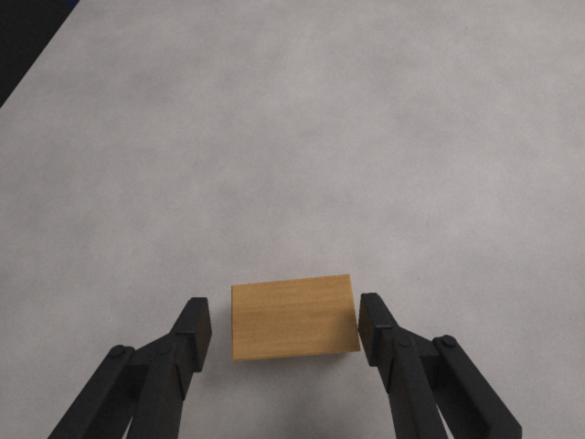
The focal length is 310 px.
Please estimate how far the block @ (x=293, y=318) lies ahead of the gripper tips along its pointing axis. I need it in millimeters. Ignoring sideways offset, the block @ (x=293, y=318) is ahead of the fingertips along the gripper's axis by 6 millimeters.
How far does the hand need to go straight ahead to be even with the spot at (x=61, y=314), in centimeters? In the gripper's forward direction, the gap from the tips to the spot at (x=61, y=314) measures 5.0 centimeters.
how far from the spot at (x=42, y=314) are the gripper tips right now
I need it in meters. From the end effector fingertips to the spot at (x=42, y=314) it is 0.161 meters.
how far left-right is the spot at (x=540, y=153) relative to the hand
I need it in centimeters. The left-right offset of the spot at (x=540, y=153) with respect to the end effector is 15.9 centimeters to the right.
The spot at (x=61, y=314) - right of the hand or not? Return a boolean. false
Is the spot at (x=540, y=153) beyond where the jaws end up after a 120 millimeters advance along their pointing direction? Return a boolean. false
